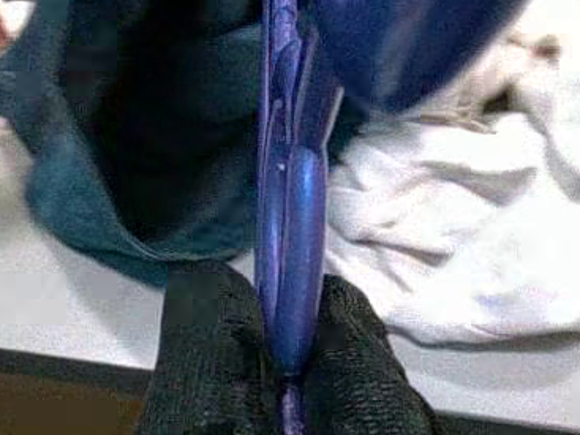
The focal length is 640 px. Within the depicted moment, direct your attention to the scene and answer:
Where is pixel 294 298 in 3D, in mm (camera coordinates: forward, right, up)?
(76, 0, -10)

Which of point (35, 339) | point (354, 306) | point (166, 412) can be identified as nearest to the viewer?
point (166, 412)

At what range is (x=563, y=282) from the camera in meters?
0.20

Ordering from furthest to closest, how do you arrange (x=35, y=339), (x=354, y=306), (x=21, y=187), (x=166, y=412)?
(x=21, y=187)
(x=35, y=339)
(x=354, y=306)
(x=166, y=412)

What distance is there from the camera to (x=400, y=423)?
0.06 meters

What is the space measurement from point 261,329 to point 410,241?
0.17 metres

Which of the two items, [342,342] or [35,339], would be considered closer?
[342,342]

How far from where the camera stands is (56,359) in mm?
230

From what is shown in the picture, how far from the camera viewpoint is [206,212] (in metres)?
0.28

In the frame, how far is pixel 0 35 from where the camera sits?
61.9 centimetres

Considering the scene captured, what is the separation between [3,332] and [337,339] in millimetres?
211

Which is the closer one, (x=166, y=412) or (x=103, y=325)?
(x=166, y=412)

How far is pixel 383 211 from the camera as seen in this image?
25.6cm

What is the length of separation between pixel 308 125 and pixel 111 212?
0.20 meters

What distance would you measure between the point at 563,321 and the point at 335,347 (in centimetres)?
14.1

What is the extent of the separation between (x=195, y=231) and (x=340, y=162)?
7.2 cm

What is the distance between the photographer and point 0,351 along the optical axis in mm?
238

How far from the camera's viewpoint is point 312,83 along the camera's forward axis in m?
0.07

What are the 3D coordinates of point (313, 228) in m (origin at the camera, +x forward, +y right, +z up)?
(0.076, 0.003, -0.001)

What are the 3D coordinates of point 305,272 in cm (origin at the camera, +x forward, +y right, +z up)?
(7.6, 0.2, -0.7)

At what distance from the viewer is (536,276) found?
0.20 metres

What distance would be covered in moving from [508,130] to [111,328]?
184 millimetres

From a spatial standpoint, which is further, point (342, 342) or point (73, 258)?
point (73, 258)
